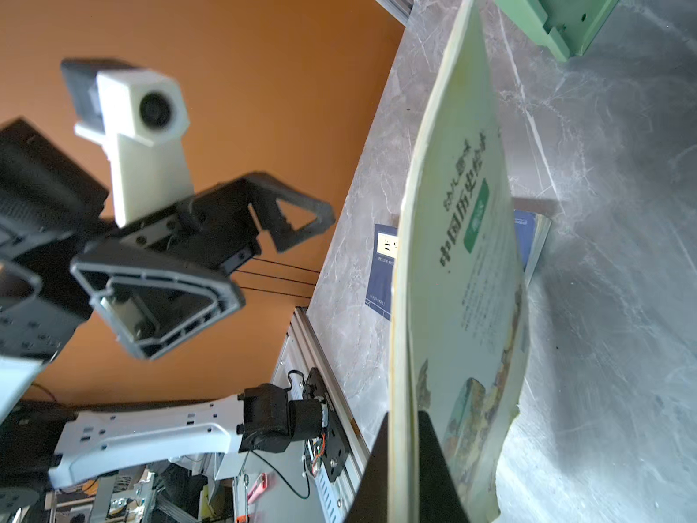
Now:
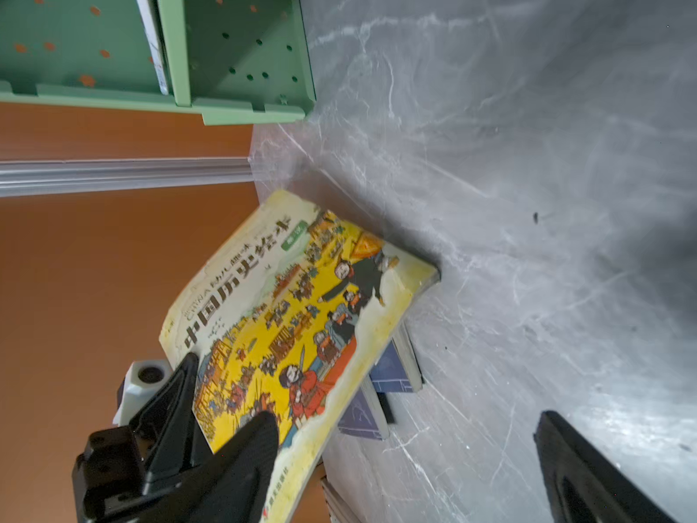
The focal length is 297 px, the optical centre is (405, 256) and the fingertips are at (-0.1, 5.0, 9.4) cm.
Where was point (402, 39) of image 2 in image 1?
out of view
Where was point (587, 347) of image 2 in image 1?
out of view
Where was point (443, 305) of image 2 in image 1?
[585, 325]
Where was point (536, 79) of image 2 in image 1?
out of view
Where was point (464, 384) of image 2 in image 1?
[553, 378]
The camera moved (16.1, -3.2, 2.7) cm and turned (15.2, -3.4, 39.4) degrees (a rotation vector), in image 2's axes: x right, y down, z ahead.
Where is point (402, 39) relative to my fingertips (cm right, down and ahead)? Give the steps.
Match in image 1: out of view, so can't triangulate
Depth by eye ≈ 19.3 cm
Right of the camera ≈ -0.2 cm
Down from the camera ≈ -13.2 cm
Offset = (right, down, depth) - fingertips = (-0.2, -13.2, 19.3) - (-0.1, 5.0, 9.4) = (-0.1, -18.2, 9.9) cm
Between the fingers? no
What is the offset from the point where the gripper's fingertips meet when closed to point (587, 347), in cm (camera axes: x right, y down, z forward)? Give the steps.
Match in image 1: out of view, so can't triangulate
Depth by eye ≈ 13.1 cm
Right of the camera ≈ 8.1 cm
Down from the camera ≈ 3.8 cm
Offset = (right, down, depth) - fingertips = (8.1, 3.8, 13.1) - (-0.1, 5.0, 9.4) = (8.2, -1.2, 3.7) cm
Between the fingers? no
